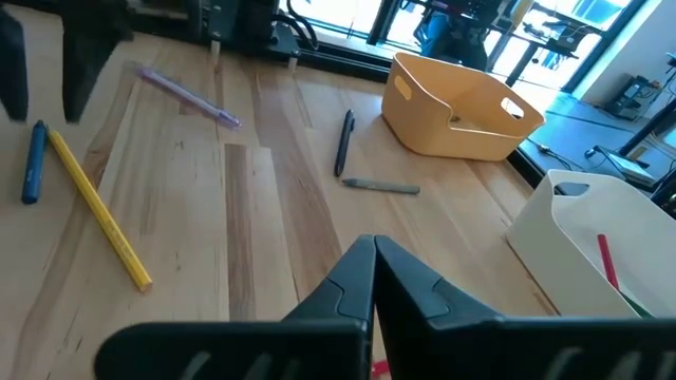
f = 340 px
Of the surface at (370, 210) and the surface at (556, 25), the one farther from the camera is the surface at (556, 25).
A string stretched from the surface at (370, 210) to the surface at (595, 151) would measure 3.77 m.
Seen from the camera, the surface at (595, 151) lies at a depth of 3.23 m.
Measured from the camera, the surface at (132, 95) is 0.33 m away.
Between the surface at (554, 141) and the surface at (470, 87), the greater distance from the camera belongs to the surface at (554, 141).
